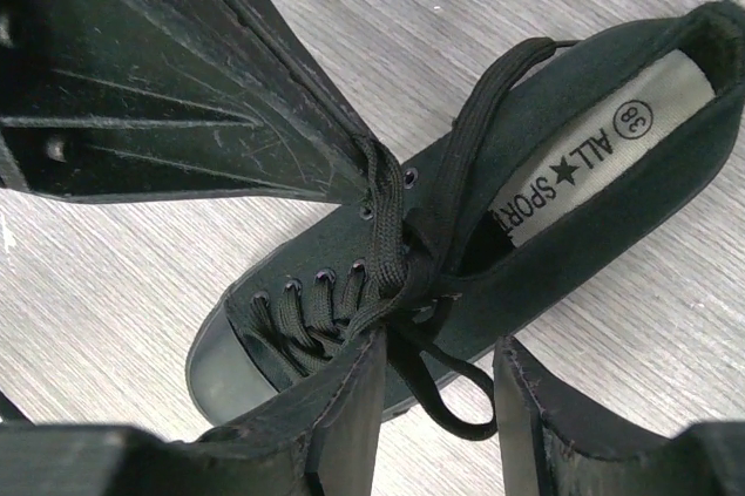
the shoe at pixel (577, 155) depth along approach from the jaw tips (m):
0.04
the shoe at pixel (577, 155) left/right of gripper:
right
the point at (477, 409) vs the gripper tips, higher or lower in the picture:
lower
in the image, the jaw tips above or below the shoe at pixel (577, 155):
below
